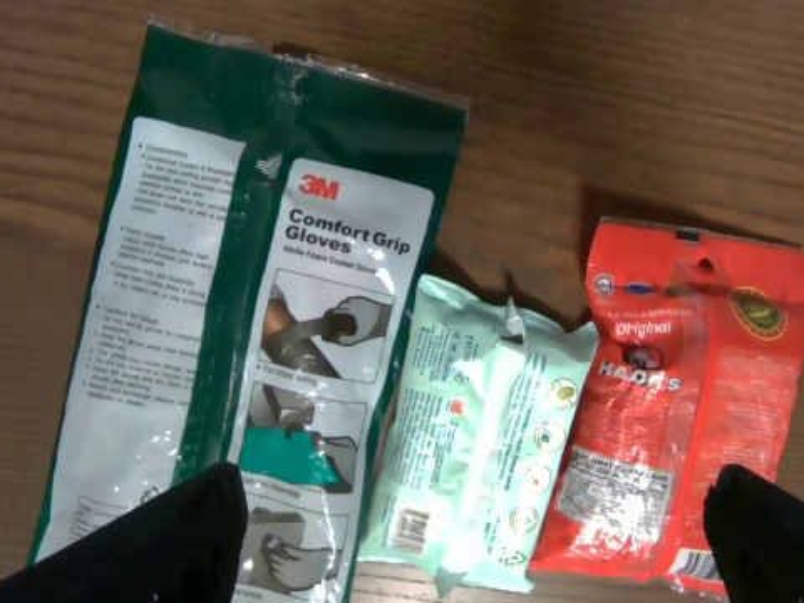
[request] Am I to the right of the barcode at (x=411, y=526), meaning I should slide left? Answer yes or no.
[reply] yes
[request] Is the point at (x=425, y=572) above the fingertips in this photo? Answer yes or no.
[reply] No.
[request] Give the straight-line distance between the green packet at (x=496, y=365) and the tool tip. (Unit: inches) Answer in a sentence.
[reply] The gap between the jaw tips and the green packet at (x=496, y=365) is about 5.1 inches.
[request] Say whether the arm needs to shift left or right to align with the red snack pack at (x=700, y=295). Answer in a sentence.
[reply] To grasp the red snack pack at (x=700, y=295), the jaws have to slide right.
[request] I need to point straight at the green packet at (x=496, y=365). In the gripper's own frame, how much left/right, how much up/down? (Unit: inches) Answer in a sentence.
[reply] The alignment correction needed for the green packet at (x=496, y=365) in the tool frame is 0.4 inches right and 2.0 inches down.
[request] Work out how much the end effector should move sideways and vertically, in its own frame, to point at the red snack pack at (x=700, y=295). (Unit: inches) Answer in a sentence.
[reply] Aligning the claw with the red snack pack at (x=700, y=295) in the gripper's own frame takes 3.9 inches right and 1.1 inches down.
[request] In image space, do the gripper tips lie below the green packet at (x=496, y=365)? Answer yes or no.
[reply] Yes.
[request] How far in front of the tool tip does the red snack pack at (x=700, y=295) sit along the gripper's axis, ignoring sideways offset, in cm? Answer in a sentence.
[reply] The axial distance from the jaws to the red snack pack at (x=700, y=295) is 13.9 centimeters.
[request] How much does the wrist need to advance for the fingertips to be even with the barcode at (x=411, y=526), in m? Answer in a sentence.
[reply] Looking down the gripper's axis, the fingertips are behind the barcode at (x=411, y=526) by 0.094 meters.
